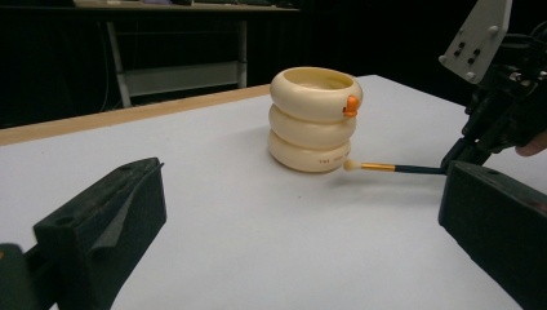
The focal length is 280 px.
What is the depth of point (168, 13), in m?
1.02
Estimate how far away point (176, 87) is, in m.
1.71
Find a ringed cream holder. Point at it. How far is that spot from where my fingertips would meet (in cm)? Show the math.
Where the fingertips would meet: pixel (297, 173), depth ≈ 11.4 cm
Ringed cream holder: pixel (316, 93), depth ≈ 27.6 cm
Ahead = object depth - fingertip depth = 27.6 - 11.4 = 16.2 cm
Right of the fingertips ≈ 3.3 cm
Down from the fingertips ≈ -6.8 cm
Straight-line distance = √(ahead² + right² + down²) = √(16.2² + 3.3² + (-6.8)²) = 17.9 cm
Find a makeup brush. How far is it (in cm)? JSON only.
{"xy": [352, 164], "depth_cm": 30.0}
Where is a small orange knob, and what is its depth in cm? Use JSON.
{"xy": [352, 105], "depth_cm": 28.0}
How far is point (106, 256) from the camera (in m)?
0.06
